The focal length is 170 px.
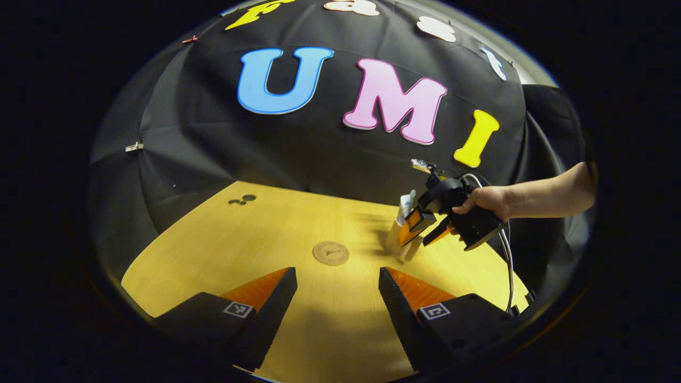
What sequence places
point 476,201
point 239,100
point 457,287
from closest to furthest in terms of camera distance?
1. point 476,201
2. point 457,287
3. point 239,100

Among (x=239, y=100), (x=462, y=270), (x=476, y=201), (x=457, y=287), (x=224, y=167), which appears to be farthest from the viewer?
(x=224, y=167)

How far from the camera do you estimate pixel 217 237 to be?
1.038 feet

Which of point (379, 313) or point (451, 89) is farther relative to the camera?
point (451, 89)

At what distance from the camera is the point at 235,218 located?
16.09 inches

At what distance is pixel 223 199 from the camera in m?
0.48

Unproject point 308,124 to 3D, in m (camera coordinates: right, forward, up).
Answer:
(-0.104, 0.526, 0.275)

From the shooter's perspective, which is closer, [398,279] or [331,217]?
[398,279]

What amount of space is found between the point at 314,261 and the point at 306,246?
2.20 inches

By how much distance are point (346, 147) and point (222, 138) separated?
1.562 ft

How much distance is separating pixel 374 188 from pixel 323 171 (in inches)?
8.73

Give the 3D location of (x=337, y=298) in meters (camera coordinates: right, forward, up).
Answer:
(-0.005, 0.253, -0.207)

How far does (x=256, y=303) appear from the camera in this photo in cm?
7.9

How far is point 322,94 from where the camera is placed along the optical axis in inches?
18.27

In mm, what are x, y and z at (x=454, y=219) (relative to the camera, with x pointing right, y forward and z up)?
(208, 258, -48)

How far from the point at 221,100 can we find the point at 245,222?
514 millimetres

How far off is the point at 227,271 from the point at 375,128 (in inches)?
24.74

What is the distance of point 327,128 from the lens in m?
0.54

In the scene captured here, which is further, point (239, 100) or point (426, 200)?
point (239, 100)

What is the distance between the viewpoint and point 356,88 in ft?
1.50

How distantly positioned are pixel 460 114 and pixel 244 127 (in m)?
0.85

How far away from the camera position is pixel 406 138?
1.853ft

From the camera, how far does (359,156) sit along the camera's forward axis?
60.8 centimetres
